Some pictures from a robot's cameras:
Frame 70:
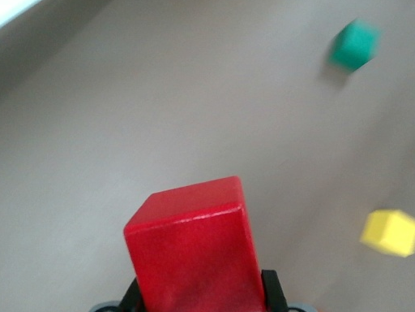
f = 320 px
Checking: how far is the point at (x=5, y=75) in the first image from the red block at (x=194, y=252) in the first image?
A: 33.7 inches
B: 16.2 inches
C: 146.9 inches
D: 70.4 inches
B
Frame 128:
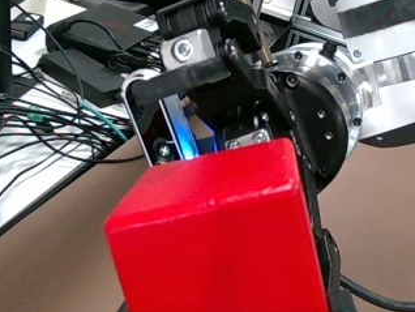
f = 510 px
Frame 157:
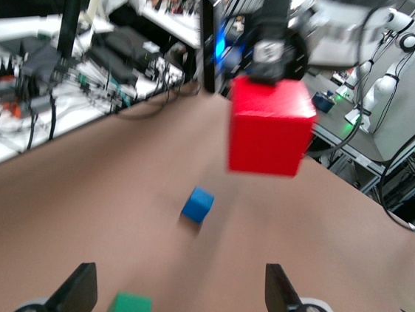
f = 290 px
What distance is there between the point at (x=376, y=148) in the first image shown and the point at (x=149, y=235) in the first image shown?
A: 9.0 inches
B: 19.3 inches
B
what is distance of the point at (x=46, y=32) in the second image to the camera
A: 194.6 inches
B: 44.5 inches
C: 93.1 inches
B
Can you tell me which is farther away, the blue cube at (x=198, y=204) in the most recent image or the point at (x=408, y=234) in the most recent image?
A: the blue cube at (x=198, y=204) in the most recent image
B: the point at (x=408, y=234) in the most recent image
B
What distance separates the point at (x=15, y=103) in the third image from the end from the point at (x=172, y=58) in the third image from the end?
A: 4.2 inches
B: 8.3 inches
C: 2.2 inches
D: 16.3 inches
B
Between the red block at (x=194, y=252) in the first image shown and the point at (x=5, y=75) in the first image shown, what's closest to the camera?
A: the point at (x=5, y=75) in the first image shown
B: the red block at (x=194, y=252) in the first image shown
B
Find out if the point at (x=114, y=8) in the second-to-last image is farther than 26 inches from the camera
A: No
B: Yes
B
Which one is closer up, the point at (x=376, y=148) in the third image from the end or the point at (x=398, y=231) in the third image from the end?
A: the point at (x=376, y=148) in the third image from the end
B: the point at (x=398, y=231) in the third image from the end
B
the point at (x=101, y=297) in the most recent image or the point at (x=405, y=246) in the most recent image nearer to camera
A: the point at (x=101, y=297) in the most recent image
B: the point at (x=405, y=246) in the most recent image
A
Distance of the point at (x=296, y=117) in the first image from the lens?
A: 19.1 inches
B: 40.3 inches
A
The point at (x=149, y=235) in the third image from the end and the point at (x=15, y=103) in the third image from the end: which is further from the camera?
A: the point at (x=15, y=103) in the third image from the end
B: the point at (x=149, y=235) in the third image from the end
A
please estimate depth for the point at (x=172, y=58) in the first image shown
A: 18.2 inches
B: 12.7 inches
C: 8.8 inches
A
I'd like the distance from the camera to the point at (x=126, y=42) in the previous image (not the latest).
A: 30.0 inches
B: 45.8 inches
B
